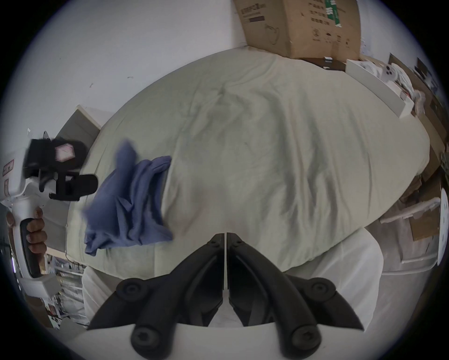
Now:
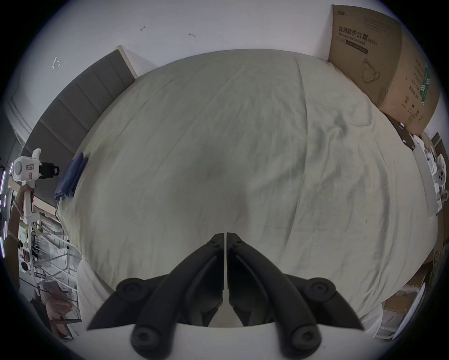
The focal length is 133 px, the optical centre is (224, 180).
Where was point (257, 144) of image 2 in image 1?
[157, 138]
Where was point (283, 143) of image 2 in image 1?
[171, 130]
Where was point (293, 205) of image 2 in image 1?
[171, 161]
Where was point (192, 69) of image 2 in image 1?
[134, 107]
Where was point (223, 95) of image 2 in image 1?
[146, 118]
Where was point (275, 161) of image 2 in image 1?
[164, 143]
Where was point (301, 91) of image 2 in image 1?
[197, 86]
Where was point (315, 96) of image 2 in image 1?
[208, 83]
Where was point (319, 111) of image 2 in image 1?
[206, 93]
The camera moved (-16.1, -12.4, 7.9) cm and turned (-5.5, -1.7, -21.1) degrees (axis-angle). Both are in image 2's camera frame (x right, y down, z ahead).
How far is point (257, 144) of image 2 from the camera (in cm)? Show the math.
Same point in image 1: (157, 138)
Lens distortion: too large to triangulate
Estimated depth ≈ 20.9 cm
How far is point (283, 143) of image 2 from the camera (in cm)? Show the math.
Same point in image 1: (171, 130)
Lens distortion: too large to triangulate
Estimated depth ≈ 20.2 cm
